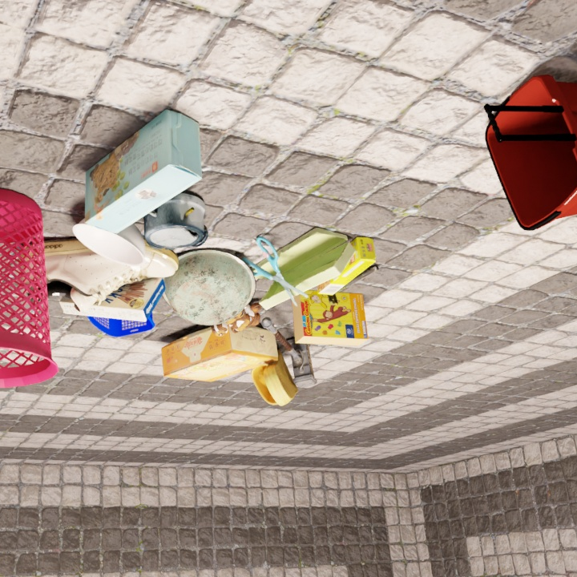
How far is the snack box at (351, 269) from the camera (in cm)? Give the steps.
Opposite edges: (370, 238), (330, 295)
Actual span across the view ≈ 11.3 cm
Span in pixels = √((370 − 330)² + (295 − 238)²) = 70 px
Focal length ≈ 740 px
Distance from the camera = focal length × actual span ÷ span in pixels = 740 × 11.3 ÷ 70 = 119.5 cm
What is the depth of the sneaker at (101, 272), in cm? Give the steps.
Opposite edges: (44, 257), (177, 269)
Actual span across the view ≈ 20.2 cm
Span in pixels = √((177 − 44)² + (269 − 257)²) = 134 px
Distance from the camera = focal length × actual span ÷ span in pixels = 740 × 20.2 ÷ 134 = 111.6 cm
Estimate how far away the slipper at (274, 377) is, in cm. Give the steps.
Opposite edges: (265, 364), (285, 405)
Actual span across the view ≈ 9.6 cm
Span in pixels = √((285 − 265)² + (405 − 364)²) = 46 px
Distance from the camera = focal length × actual span ÷ span in pixels = 740 × 9.6 ÷ 46 = 154.4 cm
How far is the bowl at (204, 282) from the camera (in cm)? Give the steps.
Opposite edges: (165, 287), (255, 287)
Actual span across the view ≈ 14.6 cm
Span in pixels = 255 − 165 = 90 px
Distance from the camera = focal length × actual span ÷ span in pixels = 740 × 14.6 ÷ 90 = 120.0 cm
